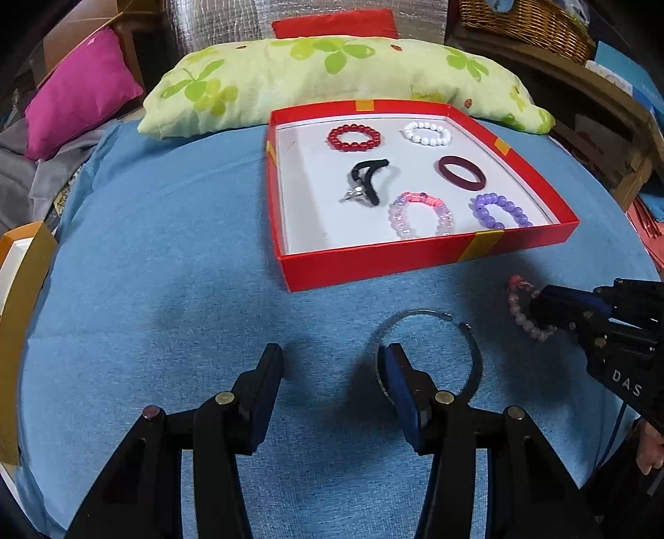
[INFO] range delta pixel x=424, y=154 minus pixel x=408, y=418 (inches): 6.0
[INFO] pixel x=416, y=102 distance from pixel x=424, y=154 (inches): 5.5
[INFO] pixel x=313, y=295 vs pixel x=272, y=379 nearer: pixel x=272, y=379
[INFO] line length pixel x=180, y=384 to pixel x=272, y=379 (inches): 2.7
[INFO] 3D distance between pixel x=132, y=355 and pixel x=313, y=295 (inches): 5.3
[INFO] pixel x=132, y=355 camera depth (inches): 5.2
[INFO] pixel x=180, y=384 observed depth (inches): 4.8
